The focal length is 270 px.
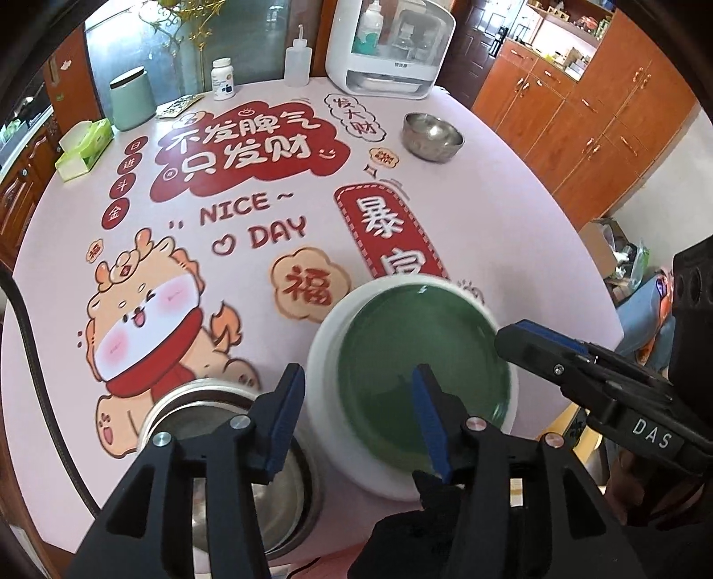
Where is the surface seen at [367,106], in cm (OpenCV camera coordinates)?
(2.9, -43.2, 49.3)

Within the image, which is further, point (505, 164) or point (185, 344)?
point (505, 164)

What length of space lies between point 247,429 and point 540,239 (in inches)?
20.49

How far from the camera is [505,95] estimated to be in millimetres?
1391

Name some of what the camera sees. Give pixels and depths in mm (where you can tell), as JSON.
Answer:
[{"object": "tissue box", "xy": [83, 149]}, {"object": "green plate", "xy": [415, 356]}, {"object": "white appliance", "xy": [388, 54]}, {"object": "pill bottle", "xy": [223, 80]}, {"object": "larger white plate", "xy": [325, 356], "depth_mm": 238}, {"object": "green canister", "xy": [132, 100]}]

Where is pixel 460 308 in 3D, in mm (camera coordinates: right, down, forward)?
(106, 6, 261)

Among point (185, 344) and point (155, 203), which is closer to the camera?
point (185, 344)

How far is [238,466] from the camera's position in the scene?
60mm

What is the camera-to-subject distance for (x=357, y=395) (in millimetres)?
210

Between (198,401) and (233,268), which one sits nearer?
(198,401)

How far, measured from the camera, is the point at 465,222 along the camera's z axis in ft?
1.234

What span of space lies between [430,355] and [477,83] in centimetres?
318.3

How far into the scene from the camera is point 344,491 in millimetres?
206

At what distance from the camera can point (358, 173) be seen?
0.379 m

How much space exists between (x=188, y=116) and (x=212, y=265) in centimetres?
42.4

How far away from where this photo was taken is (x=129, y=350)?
0.216 metres

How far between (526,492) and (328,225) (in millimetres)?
321

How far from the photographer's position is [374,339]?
23.2 centimetres
